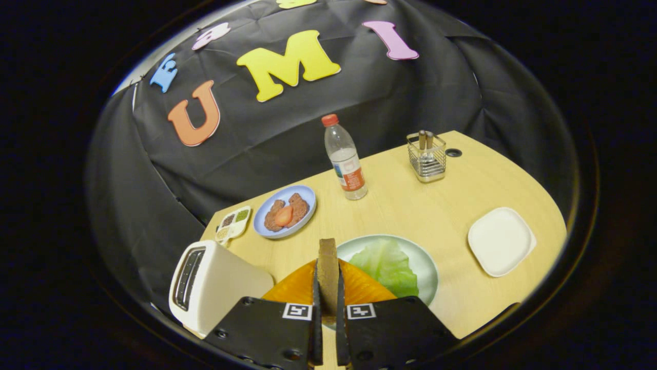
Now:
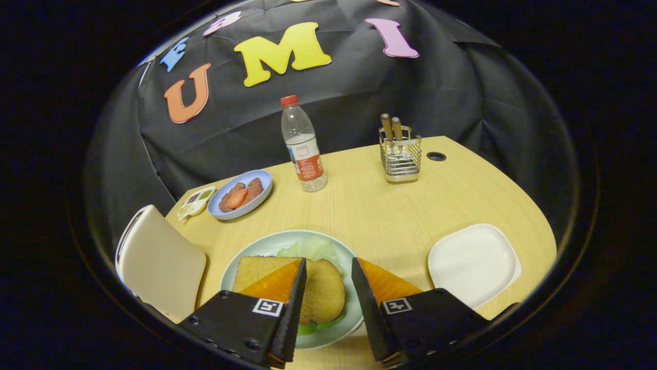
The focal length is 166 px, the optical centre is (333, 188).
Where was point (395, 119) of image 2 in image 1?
[429, 134]
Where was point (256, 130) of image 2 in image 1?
[279, 145]
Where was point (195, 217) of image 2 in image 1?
[238, 239]
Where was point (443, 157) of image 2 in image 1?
[459, 153]
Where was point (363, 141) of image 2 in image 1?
[384, 144]
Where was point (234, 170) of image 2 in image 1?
[262, 187]
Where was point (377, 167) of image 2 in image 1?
[407, 170]
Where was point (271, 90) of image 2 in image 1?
[287, 104]
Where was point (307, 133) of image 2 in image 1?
[346, 148]
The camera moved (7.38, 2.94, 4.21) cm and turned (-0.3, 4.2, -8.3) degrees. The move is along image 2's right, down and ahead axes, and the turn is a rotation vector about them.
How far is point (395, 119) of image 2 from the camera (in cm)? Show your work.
Same point in image 1: (429, 134)
Lens distortion: too large to triangulate
Estimated depth ≈ 21.1 cm
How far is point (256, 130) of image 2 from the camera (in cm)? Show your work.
Same point in image 1: (279, 145)
Lens distortion: too large to triangulate
Estimated depth ≈ 58.8 cm
